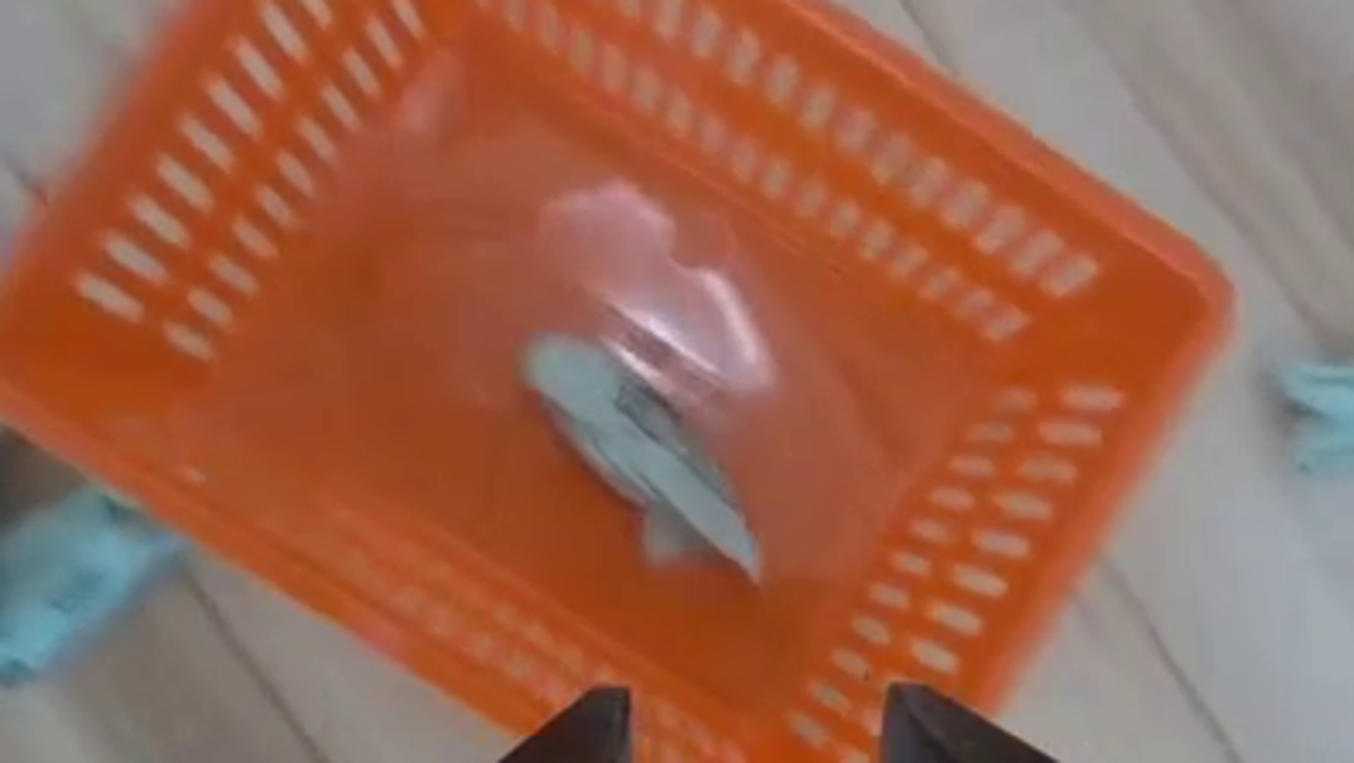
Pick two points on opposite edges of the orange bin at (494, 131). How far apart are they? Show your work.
Actual size ≈ 15.0 cm
Edge pixels: (159, 48), (1055, 608)
Apparent size = √((1055 − 159)² + (608 − 48)²) = 1057 px
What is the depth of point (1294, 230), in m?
0.225
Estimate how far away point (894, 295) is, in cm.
21.4
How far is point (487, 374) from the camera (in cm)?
21.1
